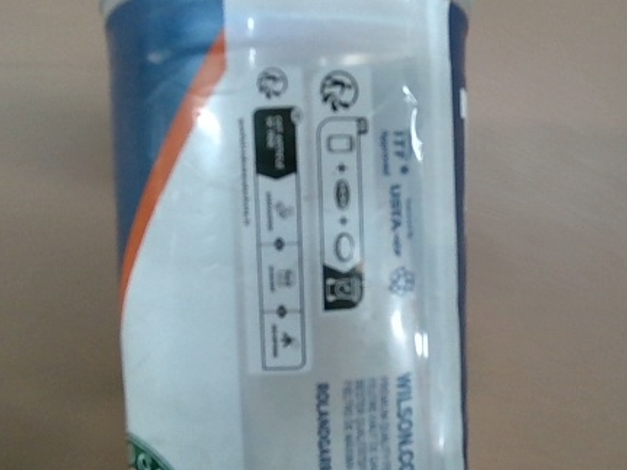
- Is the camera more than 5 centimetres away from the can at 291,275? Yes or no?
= Yes.
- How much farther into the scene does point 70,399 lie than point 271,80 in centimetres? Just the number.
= 17.5
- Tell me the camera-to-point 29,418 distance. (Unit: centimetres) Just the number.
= 26.6
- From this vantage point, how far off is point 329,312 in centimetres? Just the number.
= 8.8
